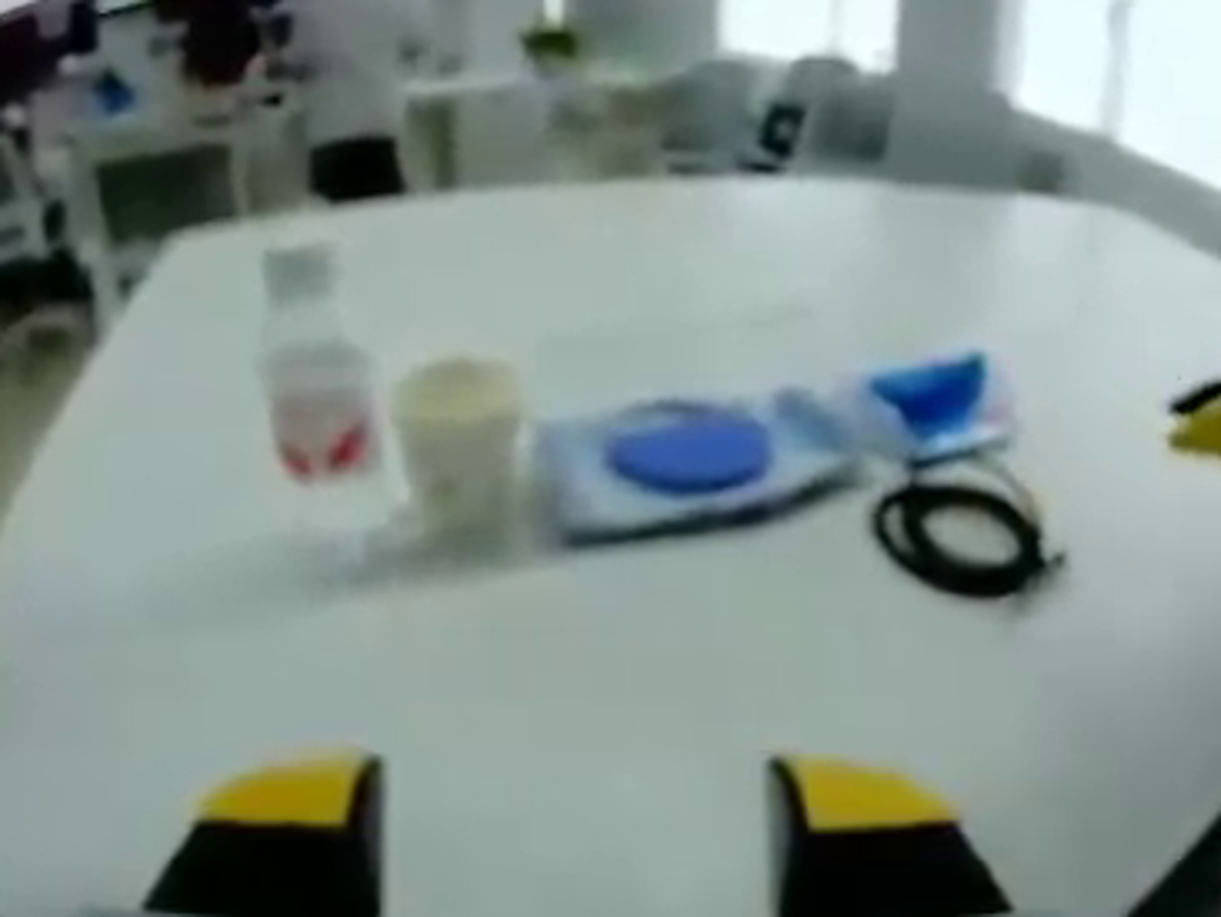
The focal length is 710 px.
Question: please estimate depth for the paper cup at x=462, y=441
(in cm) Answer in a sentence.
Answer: Measured from the camera, the paper cup at x=462, y=441 is 35.2 cm away.

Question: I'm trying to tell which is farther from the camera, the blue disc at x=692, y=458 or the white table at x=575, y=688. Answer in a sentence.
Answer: Between the white table at x=575, y=688 and the blue disc at x=692, y=458, the one that lies farther from the camera is the blue disc.

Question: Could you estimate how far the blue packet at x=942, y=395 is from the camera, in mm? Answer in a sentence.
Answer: In camera coordinates, the blue packet at x=942, y=395 has a depth of 480 mm.

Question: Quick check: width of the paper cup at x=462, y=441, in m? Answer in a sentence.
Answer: The width across the paper cup at x=462, y=441 works out to 0.063 m.

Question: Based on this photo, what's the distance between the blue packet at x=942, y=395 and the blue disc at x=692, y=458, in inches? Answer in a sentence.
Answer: In the real scene, the blue packet at x=942, y=395 and the blue disc at x=692, y=458 are separated by 8.4 in, point to point.

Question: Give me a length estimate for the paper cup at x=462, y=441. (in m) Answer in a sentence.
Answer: At its longest, the paper cup at x=462, y=441 measures roughly 0.104 m.

